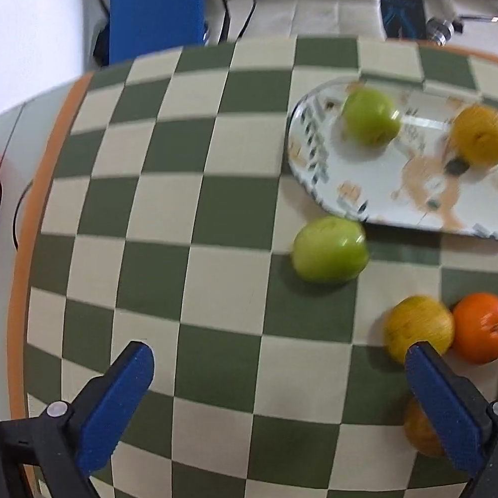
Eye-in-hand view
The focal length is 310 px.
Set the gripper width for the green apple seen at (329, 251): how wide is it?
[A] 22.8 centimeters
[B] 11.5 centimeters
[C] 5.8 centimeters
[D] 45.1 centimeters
C
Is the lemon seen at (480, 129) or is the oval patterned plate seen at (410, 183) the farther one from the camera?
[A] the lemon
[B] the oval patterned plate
B
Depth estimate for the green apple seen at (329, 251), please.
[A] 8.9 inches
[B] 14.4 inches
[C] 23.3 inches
A
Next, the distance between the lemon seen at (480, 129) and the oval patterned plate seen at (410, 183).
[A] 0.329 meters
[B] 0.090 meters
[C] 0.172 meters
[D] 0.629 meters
B
